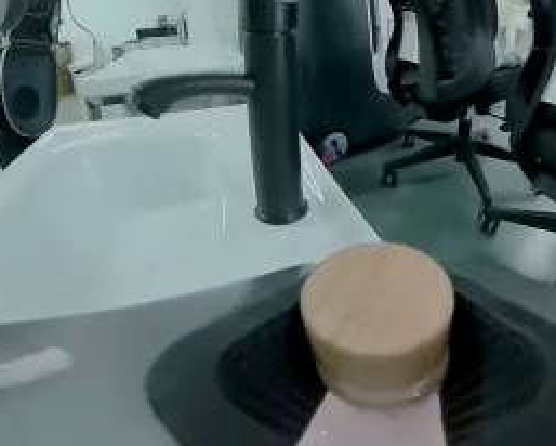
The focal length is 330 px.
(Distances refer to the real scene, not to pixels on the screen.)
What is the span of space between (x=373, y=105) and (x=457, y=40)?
653 millimetres

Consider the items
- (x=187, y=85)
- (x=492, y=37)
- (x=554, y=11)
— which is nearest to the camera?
(x=187, y=85)

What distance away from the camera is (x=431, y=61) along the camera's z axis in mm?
764

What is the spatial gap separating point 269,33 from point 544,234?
1.042 m

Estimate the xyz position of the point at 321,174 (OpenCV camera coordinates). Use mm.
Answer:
(43, -48, 336)

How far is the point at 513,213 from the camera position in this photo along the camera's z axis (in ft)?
2.486

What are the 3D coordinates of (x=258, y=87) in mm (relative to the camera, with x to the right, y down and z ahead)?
(-17, -94, 224)

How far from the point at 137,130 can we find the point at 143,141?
0.054m

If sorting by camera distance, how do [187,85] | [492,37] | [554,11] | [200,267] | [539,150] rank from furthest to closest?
[492,37] → [539,150] → [554,11] → [200,267] → [187,85]

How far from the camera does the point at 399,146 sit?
1456 mm

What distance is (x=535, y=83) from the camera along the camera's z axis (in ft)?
1.629

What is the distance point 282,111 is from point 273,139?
23 millimetres

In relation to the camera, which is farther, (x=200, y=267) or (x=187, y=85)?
(x=200, y=267)

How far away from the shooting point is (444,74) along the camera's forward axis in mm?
772

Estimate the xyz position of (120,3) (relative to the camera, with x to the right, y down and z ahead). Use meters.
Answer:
(-2.151, -2.462, 3.474)

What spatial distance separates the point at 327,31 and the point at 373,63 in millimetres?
264

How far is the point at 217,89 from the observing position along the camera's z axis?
22.1 centimetres

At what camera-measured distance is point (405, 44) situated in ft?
2.681

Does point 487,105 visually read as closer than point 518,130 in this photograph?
No

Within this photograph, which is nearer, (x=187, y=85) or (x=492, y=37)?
(x=187, y=85)

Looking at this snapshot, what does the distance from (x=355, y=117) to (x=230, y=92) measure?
48.00 inches

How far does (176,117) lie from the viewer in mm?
562

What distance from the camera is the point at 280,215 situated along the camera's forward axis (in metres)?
0.284
